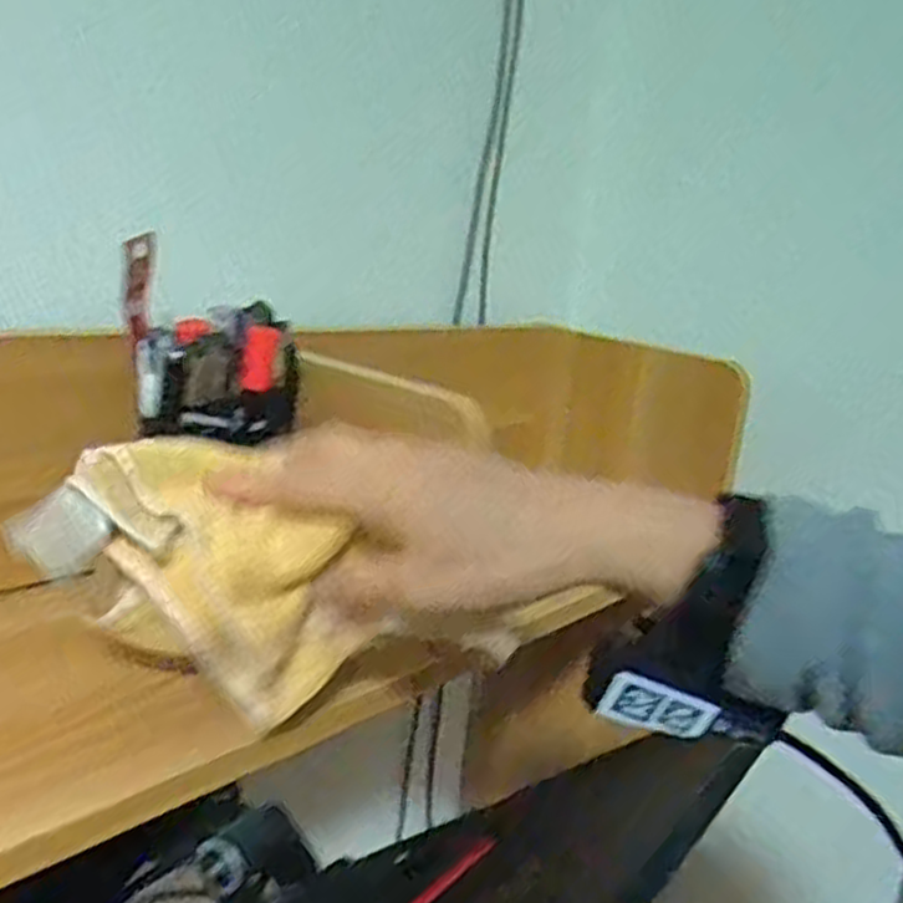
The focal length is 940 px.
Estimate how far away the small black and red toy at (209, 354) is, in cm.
47.5
